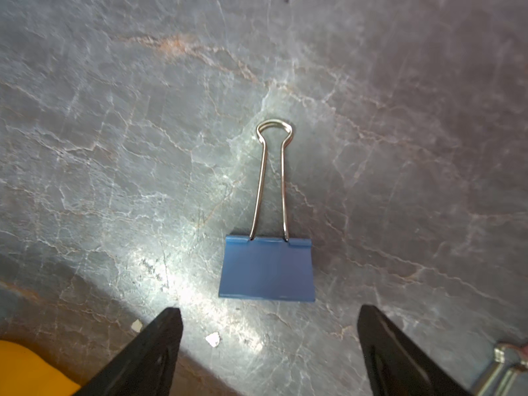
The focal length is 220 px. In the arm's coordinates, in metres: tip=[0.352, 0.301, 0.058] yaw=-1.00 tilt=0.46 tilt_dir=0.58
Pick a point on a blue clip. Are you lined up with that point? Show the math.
Blue clip: at (267, 266)
Where the gripper would land: (268, 297)
Gap right in the image ≈ 0.000 m
Gap up in the image ≈ 0.012 m
Image right, in the arm's axes = (cos(yaw), sin(yaw)) = (cos(-1.00), sin(-1.00)) = (0.540, -0.841)
Image up, in the arm's axes = (-sin(yaw), cos(yaw)) = (0.841, 0.540)
Move = gap right × image right + gap up × image up = 0.000 × (0.540, -0.841) + 0.012 × (0.841, 0.540) = (0.010, 0.006) m
Goal = tip + move = (0.352, 0.301) + (0.010, 0.006) = (0.362, 0.307) m
Length of the move = √(0.010² + 0.006²) = 0.012 m
Lined up (within 0.02 m)? 0.012 < 0.02, so yes
